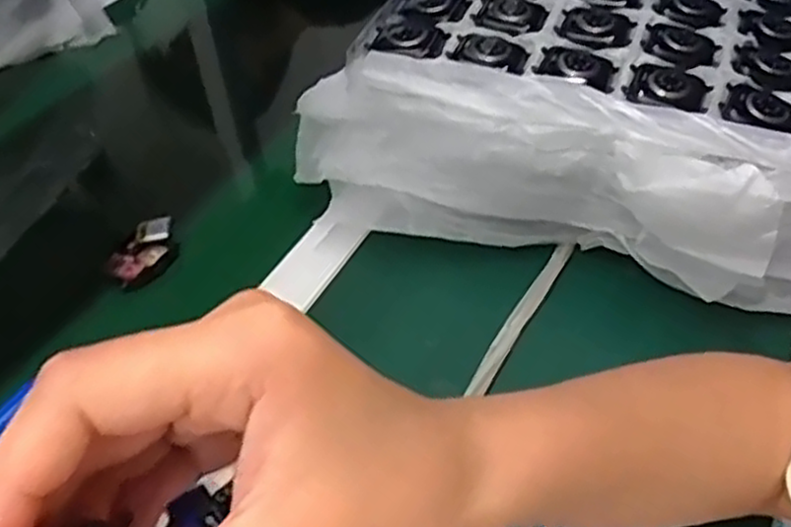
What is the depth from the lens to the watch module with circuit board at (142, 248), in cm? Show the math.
Opposite edges: (173, 222), (118, 284)
Physical span across the line of sight ≈ 5.6 cm
Span in pixels = √((173 - 118)² + (284 - 222)²) = 83 px
Focal length ≈ 750 px
Depth = focal length · physical span / span in pixels = 750 · 5.6 / 83 = 50.6 cm
